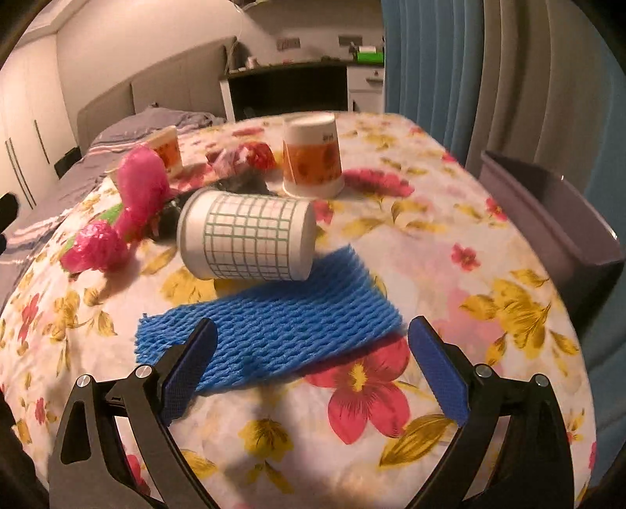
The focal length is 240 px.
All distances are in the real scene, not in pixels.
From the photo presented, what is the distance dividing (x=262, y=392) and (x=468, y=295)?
0.515ft

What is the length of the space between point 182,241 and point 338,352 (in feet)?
0.38

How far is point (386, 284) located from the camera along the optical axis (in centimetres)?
16.8

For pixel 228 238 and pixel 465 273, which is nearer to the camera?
pixel 228 238

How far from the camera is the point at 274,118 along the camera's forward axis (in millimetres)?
544

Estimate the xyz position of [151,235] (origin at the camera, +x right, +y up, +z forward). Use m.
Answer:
(-0.179, 0.023, 0.228)

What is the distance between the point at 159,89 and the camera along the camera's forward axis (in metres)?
1.22

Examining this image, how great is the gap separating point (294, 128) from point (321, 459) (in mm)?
253

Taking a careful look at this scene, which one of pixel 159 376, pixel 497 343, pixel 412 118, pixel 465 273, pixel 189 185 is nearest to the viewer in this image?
pixel 159 376

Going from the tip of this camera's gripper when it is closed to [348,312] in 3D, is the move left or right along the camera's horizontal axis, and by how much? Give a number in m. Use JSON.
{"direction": "right", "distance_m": 0.021}

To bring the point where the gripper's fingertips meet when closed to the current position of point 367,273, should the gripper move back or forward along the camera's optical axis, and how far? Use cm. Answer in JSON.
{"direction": "forward", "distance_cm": 3.8}

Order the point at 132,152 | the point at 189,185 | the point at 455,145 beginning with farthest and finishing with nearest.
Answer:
the point at 455,145
the point at 189,185
the point at 132,152

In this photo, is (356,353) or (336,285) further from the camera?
(336,285)

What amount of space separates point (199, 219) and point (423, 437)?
0.596ft

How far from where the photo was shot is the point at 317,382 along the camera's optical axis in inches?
4.84

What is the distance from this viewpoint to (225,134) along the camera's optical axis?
1.591 ft

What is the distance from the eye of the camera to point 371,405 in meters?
0.11

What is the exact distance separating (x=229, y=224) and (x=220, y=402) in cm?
10.5

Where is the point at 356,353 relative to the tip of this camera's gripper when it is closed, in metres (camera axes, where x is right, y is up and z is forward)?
(0.025, -0.021, 0.005)

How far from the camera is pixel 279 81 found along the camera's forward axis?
1.25m

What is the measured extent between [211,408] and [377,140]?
42.8 centimetres

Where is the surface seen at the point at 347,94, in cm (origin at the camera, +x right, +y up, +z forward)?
(20.1, 90.3, 112.3)

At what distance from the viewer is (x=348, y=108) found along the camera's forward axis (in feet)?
3.90

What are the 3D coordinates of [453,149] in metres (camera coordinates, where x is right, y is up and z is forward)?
(0.366, 0.277, 0.503)

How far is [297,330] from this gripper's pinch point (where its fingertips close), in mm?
14

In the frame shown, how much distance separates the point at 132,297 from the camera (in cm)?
17.1

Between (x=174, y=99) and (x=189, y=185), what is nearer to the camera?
(x=189, y=185)
